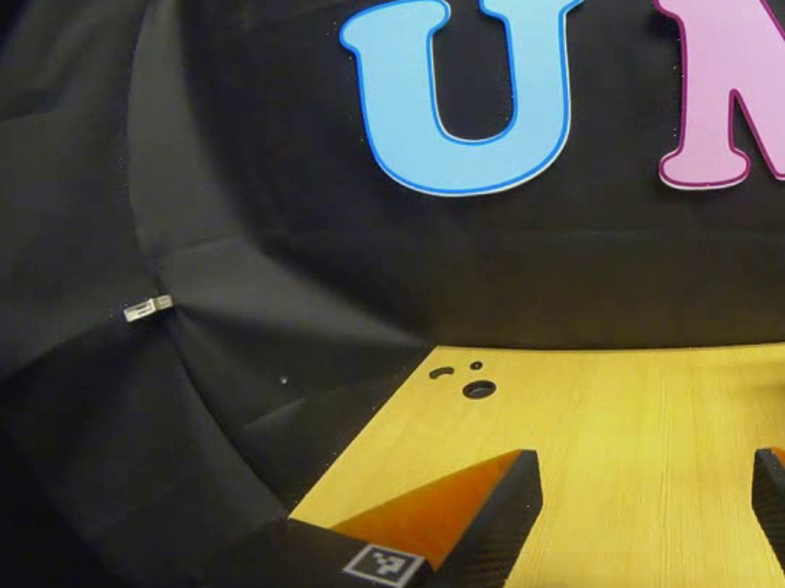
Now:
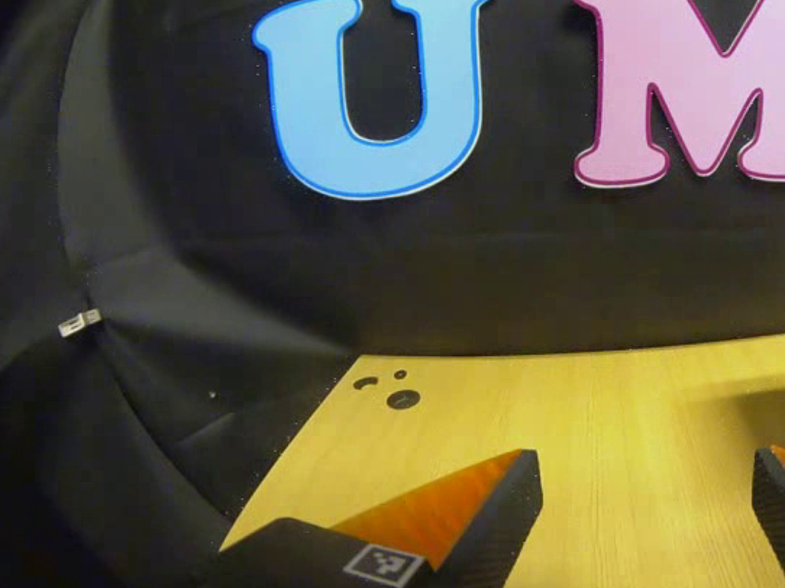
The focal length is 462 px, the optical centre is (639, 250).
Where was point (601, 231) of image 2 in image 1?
[684, 230]
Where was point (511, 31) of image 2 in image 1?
[596, 36]
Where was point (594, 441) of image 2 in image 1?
[667, 433]
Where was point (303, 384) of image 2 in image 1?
[377, 372]
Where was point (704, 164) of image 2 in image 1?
[783, 168]
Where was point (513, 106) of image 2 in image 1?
[601, 109]
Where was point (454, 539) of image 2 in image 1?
on the gripper
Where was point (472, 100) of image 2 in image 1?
[562, 102]
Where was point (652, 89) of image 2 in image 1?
[734, 95]
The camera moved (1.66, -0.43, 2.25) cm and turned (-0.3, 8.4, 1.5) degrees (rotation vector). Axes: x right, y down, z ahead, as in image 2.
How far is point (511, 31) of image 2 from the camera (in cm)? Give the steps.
Same point in image 1: (596, 36)
Lens distortion: too large to triangulate
Depth ≈ 45.8 cm
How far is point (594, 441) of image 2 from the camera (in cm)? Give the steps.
Same point in image 1: (667, 433)
Lens distortion: too large to triangulate
Depth ≈ 51.2 cm
